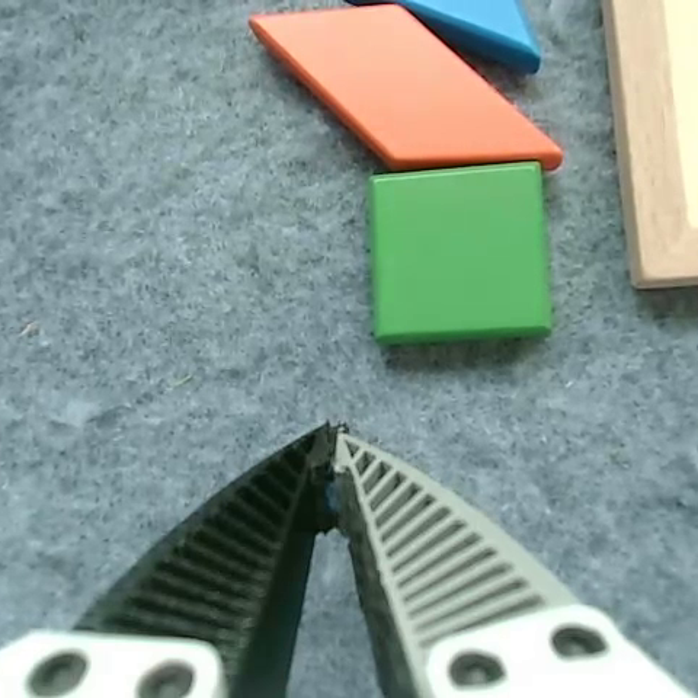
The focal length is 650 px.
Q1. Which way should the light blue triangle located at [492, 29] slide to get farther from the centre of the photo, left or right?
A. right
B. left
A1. A.

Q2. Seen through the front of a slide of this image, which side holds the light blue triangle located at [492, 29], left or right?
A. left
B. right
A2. B.

